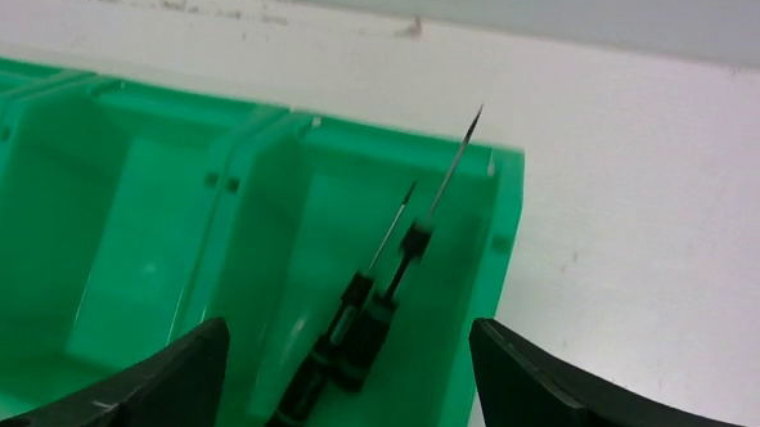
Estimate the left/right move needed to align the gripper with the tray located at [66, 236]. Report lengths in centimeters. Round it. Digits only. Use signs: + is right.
-16

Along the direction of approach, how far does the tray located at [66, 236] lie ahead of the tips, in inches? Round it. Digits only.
4

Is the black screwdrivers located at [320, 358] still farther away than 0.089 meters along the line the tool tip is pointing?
No.

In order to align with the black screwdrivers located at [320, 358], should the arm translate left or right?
left

